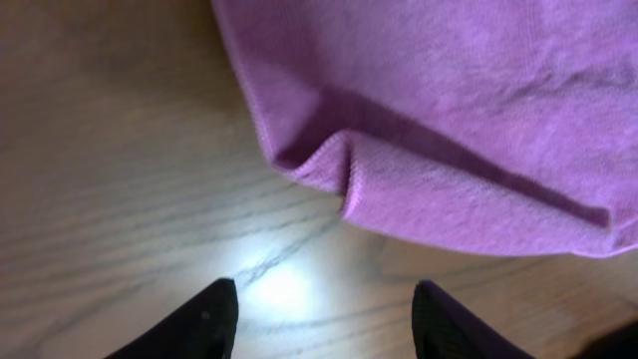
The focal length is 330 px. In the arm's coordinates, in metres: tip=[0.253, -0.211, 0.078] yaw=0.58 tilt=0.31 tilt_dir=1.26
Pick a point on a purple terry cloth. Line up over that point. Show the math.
Purple terry cloth: at (444, 109)
Going straight down, the gripper lands at: (280, 200)
Offset right in the picture ≈ 0.094 m
Offset up in the picture ≈ 0.049 m
Picture right, in the arm's axes = (cos(yaw), sin(yaw)) = (cos(0.58), sin(0.58)) = (0.836, 0.548)
Picture up, in the arm's axes = (-sin(yaw), cos(yaw)) = (-0.548, 0.836)
Move = offset right · picture right + offset up · picture up = 0.094 · (0.836, 0.548) + 0.049 · (-0.548, 0.836) = (0.052, 0.092) m
Target = tip + move = (0.253, -0.211) + (0.052, 0.092) = (0.305, -0.119) m
Distance to move = √(0.052² + 0.092²) = 0.106 m
Lined up before the move (within 0.02 m)? 0.106 ≥ 0.02, so no
